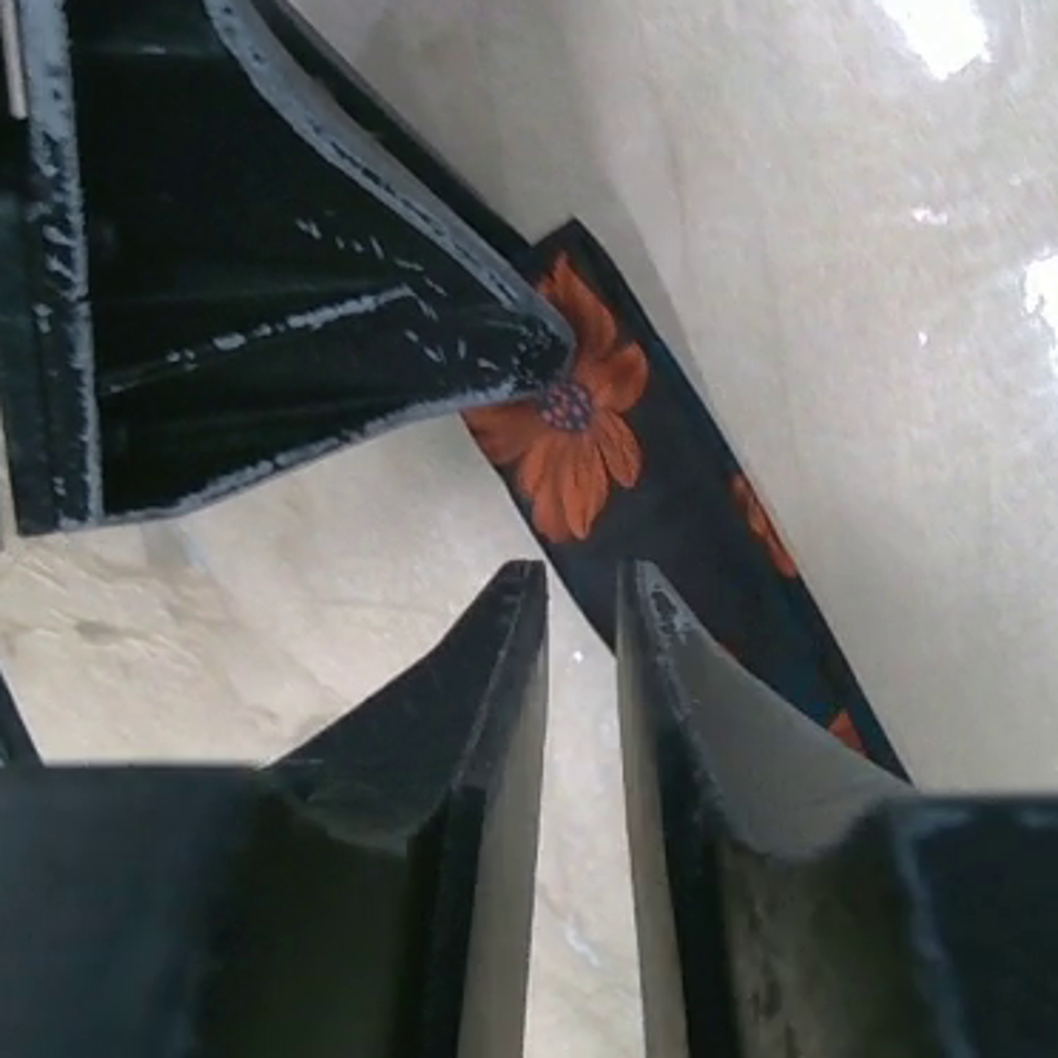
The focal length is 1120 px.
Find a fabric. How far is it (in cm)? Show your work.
Location: (618, 470)
Opposite edges: (578, 600), (752, 491)
Size in pixels = √((752 − 578)² + (600 − 491)²) = 205 px
Physical size ≈ 3.6 cm
Depth = focal length × physical size ÷ size in pixels = 1120 × 3.6 ÷ 205 = 19.7 cm
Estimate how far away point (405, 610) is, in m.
0.23
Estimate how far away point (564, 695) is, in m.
0.22
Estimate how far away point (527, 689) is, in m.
0.11
